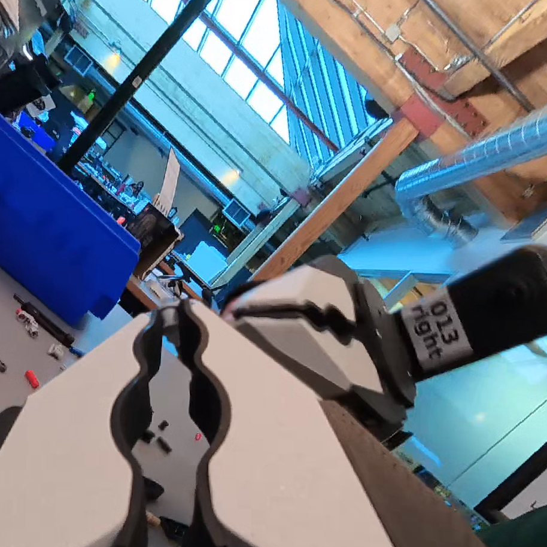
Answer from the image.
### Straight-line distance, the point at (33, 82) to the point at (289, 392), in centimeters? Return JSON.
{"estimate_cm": 260.5}

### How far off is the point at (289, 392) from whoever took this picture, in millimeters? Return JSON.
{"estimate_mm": 97}

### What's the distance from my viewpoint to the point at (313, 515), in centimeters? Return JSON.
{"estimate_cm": 7.0}

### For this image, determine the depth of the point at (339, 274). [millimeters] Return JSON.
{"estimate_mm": 262}

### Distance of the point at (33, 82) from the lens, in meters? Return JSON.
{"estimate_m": 2.258}

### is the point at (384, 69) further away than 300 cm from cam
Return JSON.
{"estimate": true}

